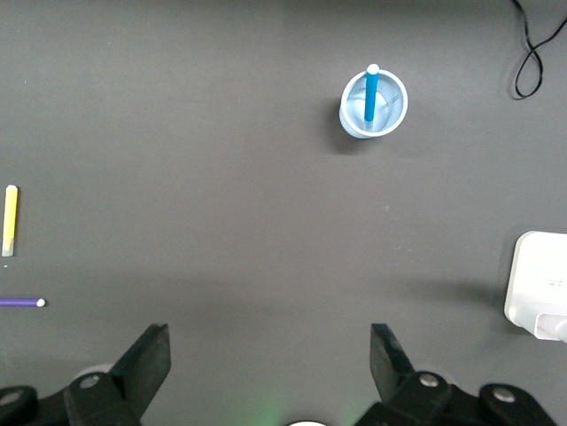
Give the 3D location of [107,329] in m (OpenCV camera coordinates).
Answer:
(-0.340, 0.220, 0.649)

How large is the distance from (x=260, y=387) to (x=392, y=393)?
604 millimetres

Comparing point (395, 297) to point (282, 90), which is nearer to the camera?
point (282, 90)

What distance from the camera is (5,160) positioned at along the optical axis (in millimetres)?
611

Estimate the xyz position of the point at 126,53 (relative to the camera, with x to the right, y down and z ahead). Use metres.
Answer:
(-0.269, -0.270, 0.571)

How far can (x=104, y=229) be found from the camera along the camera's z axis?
620 mm

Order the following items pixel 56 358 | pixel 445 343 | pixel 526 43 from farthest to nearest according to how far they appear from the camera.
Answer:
1. pixel 56 358
2. pixel 445 343
3. pixel 526 43

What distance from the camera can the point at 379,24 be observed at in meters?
0.54

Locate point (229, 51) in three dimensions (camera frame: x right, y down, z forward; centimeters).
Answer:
(-9.4, -26.7, 56.2)

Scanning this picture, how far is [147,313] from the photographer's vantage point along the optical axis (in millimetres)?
640

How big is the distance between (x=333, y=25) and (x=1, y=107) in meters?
0.59

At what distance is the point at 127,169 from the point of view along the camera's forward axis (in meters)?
0.60

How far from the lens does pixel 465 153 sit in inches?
22.24

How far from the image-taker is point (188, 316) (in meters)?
0.64

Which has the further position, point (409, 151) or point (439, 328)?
point (439, 328)

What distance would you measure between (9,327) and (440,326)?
32.16 inches

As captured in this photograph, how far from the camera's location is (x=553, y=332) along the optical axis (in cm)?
51.7

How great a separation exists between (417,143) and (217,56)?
1.185ft

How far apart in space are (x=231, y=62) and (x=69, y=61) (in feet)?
0.92

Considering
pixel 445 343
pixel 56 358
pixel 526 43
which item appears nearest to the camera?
pixel 526 43

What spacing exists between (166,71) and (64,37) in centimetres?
18.4

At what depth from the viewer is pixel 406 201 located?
582mm
